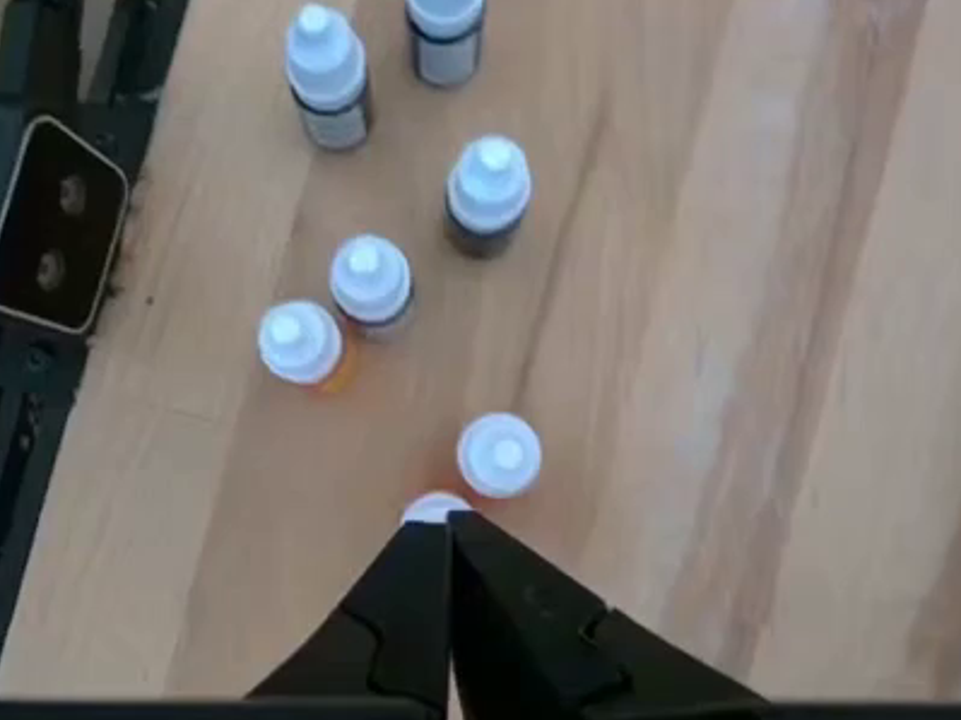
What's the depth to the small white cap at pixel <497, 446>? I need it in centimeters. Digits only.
15.6
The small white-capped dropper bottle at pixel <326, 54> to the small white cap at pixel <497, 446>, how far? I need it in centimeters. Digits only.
8.8
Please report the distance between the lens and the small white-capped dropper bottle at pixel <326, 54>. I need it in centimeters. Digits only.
16.1
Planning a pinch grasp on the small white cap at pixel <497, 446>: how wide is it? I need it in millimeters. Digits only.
17
